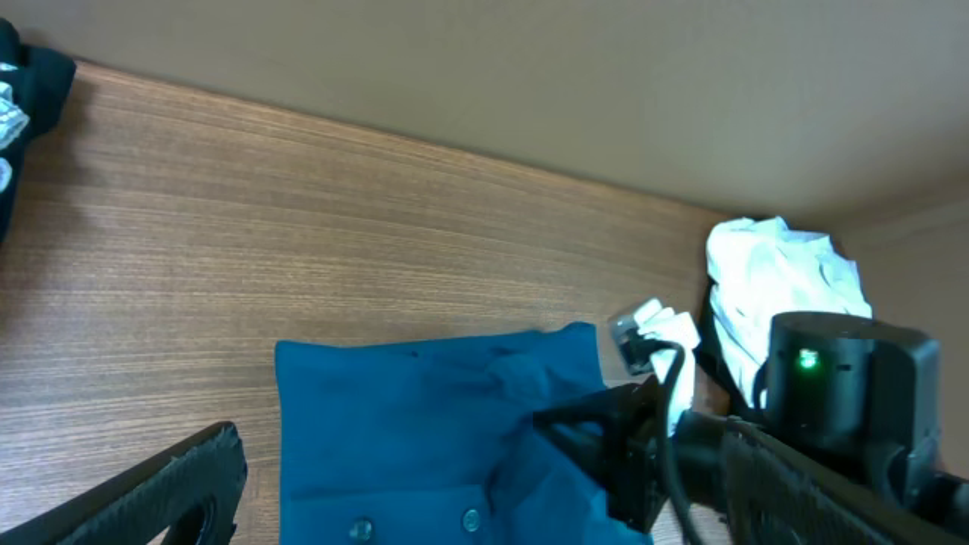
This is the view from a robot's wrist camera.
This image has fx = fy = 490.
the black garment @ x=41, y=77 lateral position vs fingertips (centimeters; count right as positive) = -28.0
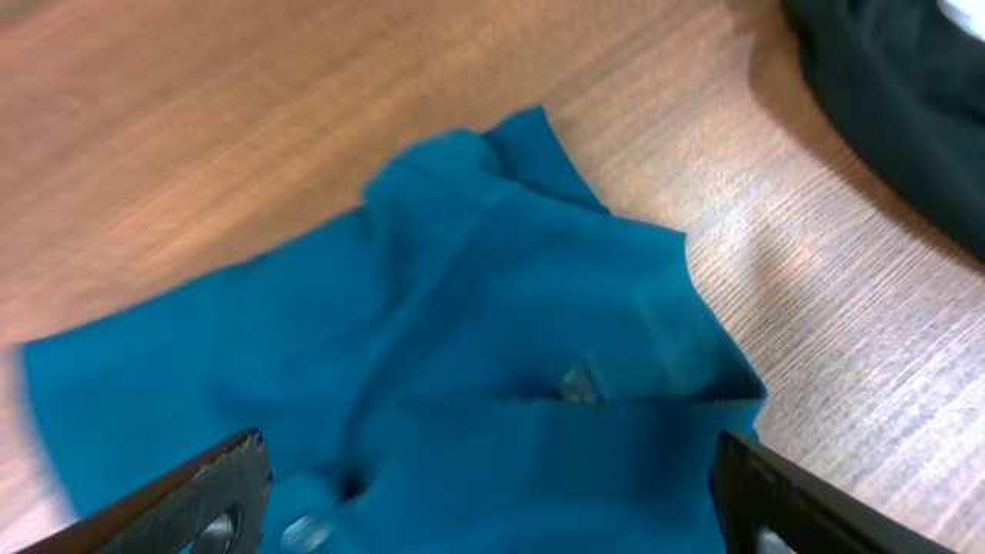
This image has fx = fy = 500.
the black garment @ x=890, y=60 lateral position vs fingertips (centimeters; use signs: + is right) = +21.7
